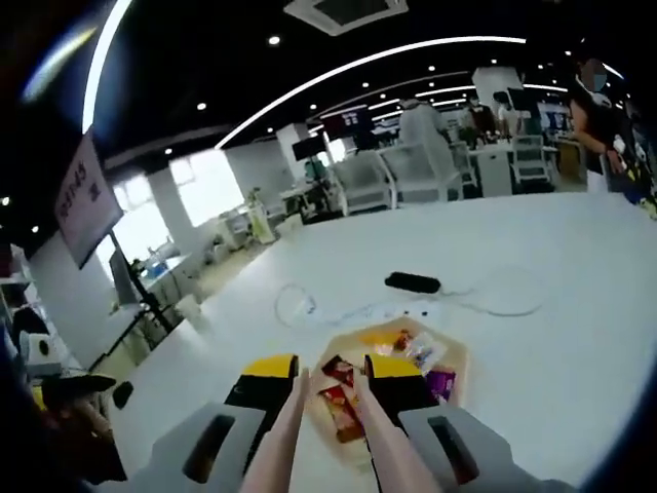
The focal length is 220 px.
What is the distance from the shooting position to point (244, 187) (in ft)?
16.610

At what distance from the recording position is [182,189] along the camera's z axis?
3.828 m

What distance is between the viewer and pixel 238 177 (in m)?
4.931

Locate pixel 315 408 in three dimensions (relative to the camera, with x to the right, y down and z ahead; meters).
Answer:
(-0.021, 0.191, 0.221)

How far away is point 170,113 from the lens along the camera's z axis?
218.2cm

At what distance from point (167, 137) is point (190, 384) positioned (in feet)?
14.199

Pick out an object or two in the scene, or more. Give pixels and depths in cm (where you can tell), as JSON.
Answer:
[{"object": "red packet", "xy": [341, 407], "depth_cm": 21.5}, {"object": "white table", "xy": [554, 359]}]

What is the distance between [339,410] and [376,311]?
0.198m

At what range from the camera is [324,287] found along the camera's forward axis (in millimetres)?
517

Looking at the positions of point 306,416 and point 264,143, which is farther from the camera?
point 264,143

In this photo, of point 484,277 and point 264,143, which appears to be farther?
point 264,143

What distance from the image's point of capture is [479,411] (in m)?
0.151

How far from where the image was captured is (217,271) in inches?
143.27

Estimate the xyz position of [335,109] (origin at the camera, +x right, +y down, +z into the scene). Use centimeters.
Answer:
(7.7, -387.0, 487.4)

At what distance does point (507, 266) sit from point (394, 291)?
0.801 feet

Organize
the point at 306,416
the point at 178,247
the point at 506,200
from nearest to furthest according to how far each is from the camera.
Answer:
the point at 306,416 < the point at 506,200 < the point at 178,247

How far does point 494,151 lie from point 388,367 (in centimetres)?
261.4

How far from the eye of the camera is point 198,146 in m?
3.995
